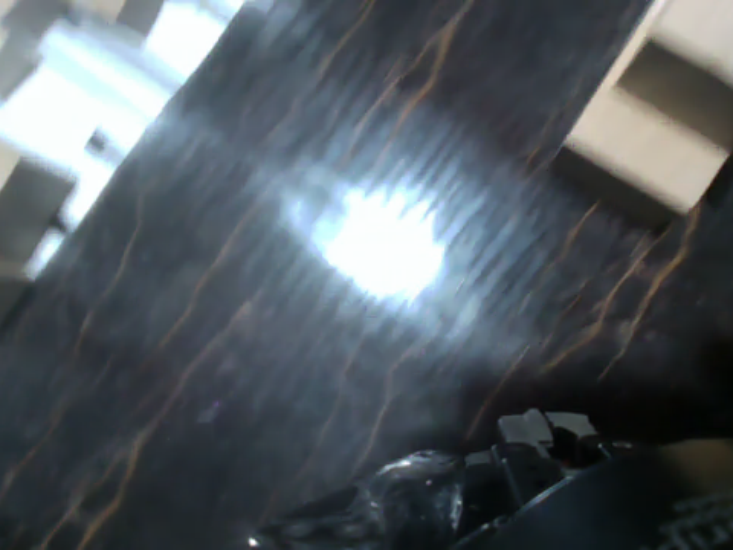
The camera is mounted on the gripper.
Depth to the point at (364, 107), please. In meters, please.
Close to 0.341 meters.
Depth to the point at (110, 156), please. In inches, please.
13.9 inches or so.
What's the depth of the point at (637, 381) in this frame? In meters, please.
It's roughly 0.321 meters from the lens.
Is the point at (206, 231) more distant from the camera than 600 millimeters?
Nope
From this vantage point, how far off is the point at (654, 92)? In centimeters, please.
Maybe 25.5 centimeters.
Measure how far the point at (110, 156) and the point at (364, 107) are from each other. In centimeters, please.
Around 12.7 centimeters.
